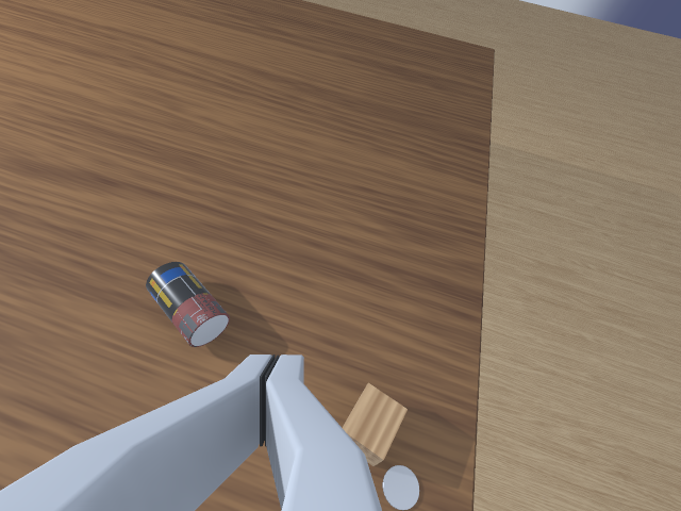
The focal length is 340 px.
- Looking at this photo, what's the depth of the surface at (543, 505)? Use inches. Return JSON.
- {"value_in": 29.9}
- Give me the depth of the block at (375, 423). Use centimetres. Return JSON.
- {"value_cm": 20.8}
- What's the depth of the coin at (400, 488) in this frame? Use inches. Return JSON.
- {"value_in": 8.4}
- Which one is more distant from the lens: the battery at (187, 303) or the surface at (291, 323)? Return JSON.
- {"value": "surface at (291, 323)"}
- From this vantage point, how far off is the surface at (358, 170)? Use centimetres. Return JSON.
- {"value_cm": 40.8}
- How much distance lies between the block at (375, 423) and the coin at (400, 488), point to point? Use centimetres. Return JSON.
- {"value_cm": 4.7}
